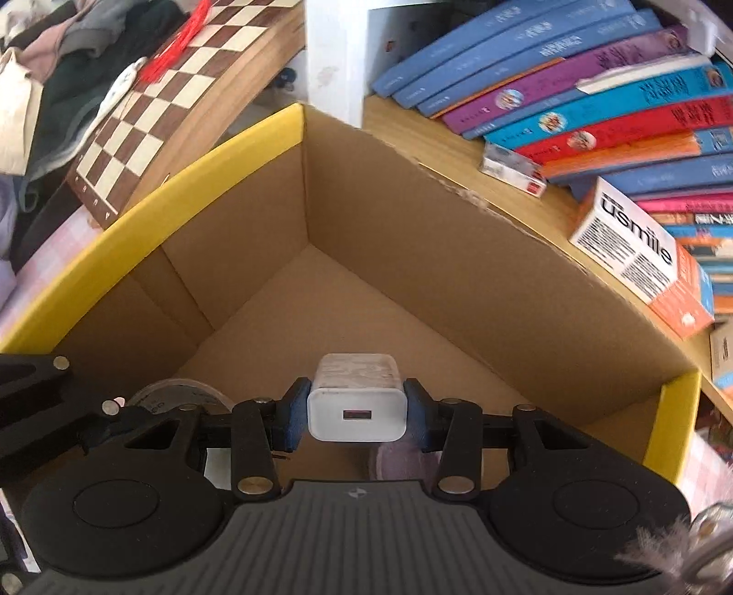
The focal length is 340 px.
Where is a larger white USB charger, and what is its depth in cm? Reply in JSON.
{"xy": [358, 401], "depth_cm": 12.0}
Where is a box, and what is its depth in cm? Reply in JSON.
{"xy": [412, 238], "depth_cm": 17.1}
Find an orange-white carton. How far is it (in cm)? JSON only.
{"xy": [642, 256], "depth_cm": 18.2}
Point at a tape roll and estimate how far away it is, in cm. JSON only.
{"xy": [179, 394], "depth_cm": 16.0}
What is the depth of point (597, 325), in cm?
12.2
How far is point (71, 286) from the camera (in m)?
0.10
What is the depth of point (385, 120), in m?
0.28
